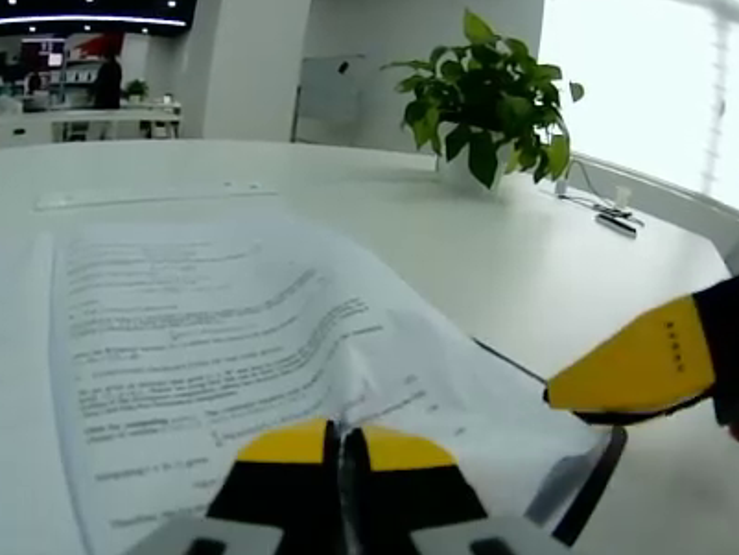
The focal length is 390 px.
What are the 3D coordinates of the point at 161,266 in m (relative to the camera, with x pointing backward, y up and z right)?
(-0.202, 0.005, -0.120)

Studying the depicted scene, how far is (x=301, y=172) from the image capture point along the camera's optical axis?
626mm

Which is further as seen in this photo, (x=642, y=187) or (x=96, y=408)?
(x=642, y=187)

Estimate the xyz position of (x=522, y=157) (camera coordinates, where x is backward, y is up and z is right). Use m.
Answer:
(-0.739, 0.244, 0.323)

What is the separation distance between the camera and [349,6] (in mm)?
3067

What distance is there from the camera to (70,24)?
3.991 meters

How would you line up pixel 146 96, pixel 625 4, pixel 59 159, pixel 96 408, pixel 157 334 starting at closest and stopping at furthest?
1. pixel 96 408
2. pixel 157 334
3. pixel 59 159
4. pixel 625 4
5. pixel 146 96

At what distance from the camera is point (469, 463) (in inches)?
4.43

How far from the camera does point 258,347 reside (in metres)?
0.155

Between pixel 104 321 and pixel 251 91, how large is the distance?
2.797m

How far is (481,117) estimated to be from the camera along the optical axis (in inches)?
25.37

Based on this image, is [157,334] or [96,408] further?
[157,334]

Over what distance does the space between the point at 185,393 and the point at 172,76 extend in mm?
7145

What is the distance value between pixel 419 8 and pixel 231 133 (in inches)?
71.19

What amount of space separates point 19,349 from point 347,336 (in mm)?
146

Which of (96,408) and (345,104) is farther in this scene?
(345,104)

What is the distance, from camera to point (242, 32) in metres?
2.210

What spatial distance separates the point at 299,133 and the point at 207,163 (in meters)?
3.303

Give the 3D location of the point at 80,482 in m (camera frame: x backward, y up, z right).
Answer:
(-0.075, -0.060, -0.080)

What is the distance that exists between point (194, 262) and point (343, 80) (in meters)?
3.280

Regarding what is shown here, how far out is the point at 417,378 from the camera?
6.05 inches

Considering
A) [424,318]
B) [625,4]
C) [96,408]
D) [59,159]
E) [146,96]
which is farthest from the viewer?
[146,96]

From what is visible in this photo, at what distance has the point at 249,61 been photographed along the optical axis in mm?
2358
